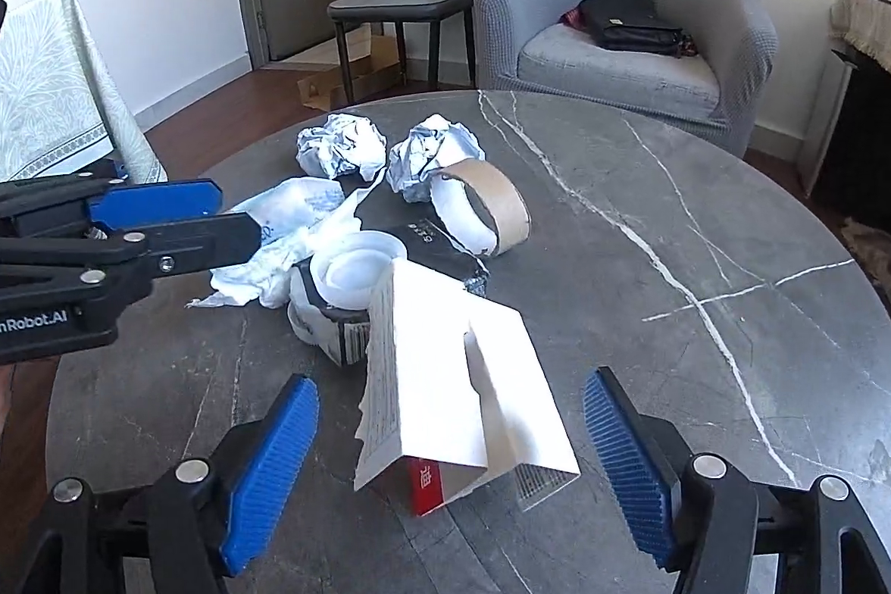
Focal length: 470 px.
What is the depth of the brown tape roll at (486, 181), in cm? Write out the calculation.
True size: about 4.9 cm
Edge pixels: (462, 161), (518, 244)
Size in the image = sqrt((518 - 462)^2 + (244 - 161)^2) = 100 px
Depth = focal length * true size / size in the image = 470 * 4.9 / 100 = 23.0 cm
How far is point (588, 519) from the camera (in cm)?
13.5
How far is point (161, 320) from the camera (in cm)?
20.9
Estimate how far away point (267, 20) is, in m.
2.155
